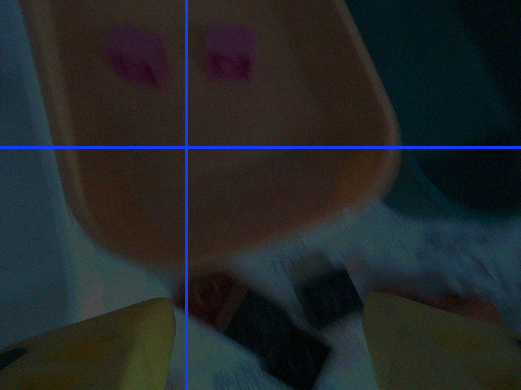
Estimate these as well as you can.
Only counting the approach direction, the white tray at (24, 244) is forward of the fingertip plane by 86mm.
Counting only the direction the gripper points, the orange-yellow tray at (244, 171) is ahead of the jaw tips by 131mm.
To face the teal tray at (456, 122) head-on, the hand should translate 152mm right and 15mm up.
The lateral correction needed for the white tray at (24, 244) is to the left.
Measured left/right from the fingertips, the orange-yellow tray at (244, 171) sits 15mm left.
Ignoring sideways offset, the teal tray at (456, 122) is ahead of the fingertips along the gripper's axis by 184mm.
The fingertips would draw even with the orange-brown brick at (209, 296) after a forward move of 65mm.
